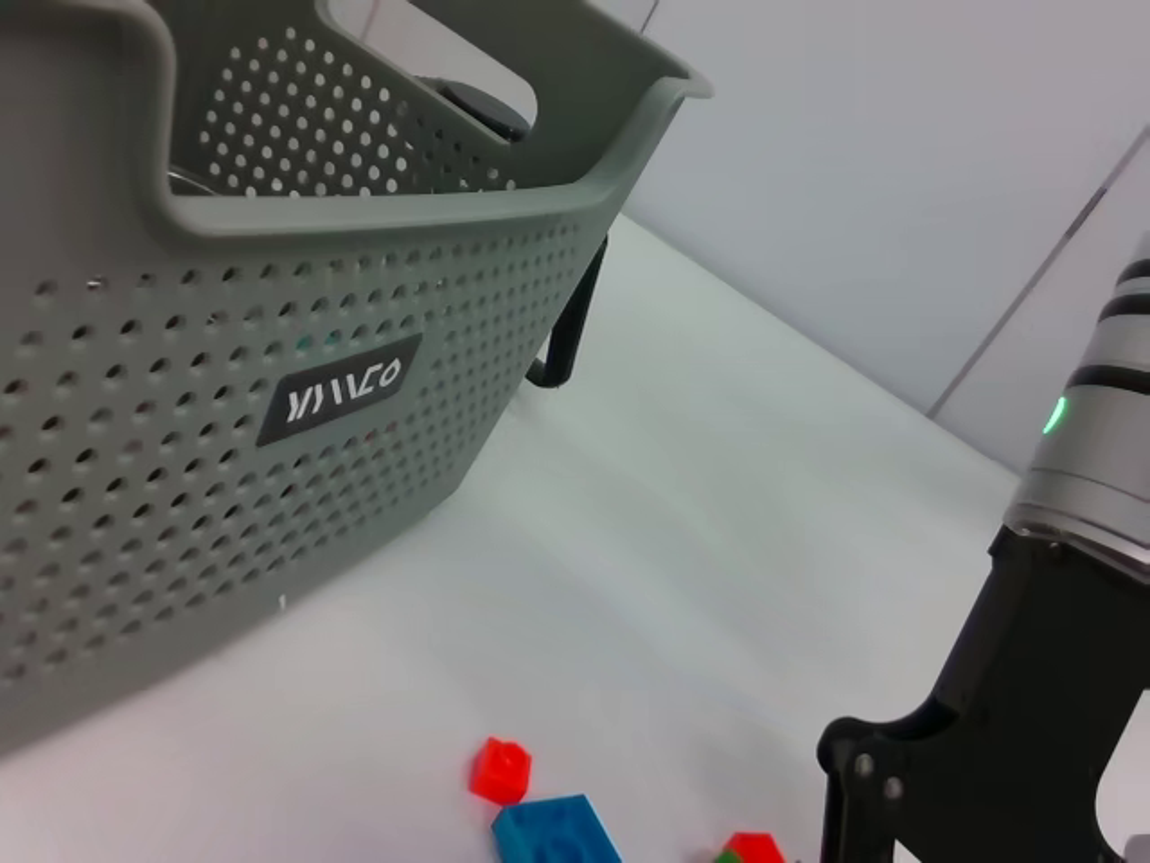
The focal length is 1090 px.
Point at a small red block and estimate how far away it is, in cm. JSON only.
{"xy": [500, 772], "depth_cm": 33.1}
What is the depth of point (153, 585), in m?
0.263
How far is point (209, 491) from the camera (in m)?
0.262
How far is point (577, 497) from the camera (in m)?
0.506
